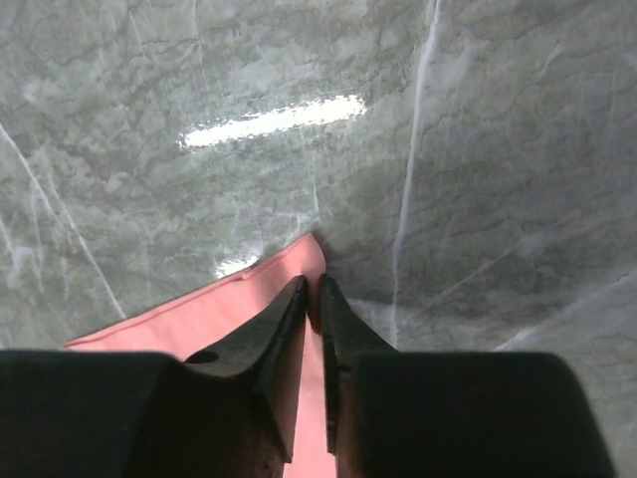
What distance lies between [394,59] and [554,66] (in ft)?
0.145

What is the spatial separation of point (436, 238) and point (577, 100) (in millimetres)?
57

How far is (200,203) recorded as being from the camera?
0.156m

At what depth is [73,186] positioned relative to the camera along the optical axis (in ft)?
0.563

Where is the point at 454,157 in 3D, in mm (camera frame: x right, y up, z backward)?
(40, 25, -123)

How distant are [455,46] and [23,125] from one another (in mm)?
177

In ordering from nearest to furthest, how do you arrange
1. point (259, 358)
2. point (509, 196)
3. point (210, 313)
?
point (259, 358)
point (509, 196)
point (210, 313)

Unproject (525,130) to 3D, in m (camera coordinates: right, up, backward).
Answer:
(0.059, 0.031, -0.115)

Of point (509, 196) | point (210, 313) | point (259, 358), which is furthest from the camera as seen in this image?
point (210, 313)

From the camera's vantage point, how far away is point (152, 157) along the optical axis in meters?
0.155

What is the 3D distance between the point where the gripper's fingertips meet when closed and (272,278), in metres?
0.019

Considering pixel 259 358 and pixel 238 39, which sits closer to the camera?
pixel 259 358

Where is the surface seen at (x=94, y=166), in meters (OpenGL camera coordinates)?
(-0.099, 0.030, -0.164)

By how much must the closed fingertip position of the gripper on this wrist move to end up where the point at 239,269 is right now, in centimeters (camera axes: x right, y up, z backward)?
(-3.1, 0.5, -1.3)

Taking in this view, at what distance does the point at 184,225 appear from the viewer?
0.532ft

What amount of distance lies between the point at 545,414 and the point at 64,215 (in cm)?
20.5

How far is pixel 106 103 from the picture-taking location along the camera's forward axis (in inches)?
5.95

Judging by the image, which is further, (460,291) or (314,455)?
(314,455)

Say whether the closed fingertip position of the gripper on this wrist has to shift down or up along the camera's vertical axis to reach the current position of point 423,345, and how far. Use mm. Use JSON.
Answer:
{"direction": "down", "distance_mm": 23}

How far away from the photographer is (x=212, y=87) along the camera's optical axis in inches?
5.39

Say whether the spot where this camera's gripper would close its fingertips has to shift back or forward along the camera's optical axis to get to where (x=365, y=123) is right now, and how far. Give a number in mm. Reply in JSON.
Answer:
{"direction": "back", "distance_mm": 22}

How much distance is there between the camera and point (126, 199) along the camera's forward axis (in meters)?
0.166

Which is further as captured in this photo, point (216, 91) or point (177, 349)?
point (177, 349)

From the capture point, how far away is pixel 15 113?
16.6 cm

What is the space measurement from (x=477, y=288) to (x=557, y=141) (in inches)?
2.11

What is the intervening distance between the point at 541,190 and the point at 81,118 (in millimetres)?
173

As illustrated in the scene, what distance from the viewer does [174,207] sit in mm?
160
